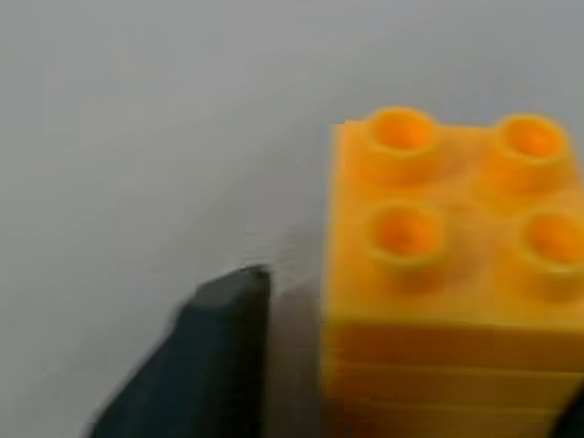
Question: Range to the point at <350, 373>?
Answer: 7.4 cm.

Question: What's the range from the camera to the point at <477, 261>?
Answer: 7.0 cm.

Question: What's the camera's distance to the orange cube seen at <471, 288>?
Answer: 6.7 cm.

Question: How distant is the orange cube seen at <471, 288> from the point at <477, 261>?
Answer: 0.4 cm.

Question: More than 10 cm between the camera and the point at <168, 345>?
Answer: No.

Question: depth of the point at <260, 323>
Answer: 9.0 cm.

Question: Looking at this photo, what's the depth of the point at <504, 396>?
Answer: 7.5 cm.

